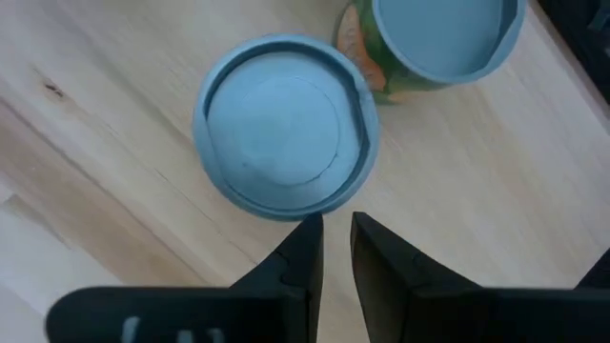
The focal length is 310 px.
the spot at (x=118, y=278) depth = 19.4 centimeters
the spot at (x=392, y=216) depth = 17.5 centimeters
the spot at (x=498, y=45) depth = 11.7 centimeters
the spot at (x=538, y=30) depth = 18.6 centimeters
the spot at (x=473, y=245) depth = 18.6 centimeters
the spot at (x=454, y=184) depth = 18.1 centimeters
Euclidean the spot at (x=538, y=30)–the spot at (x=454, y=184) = 10.8 centimeters
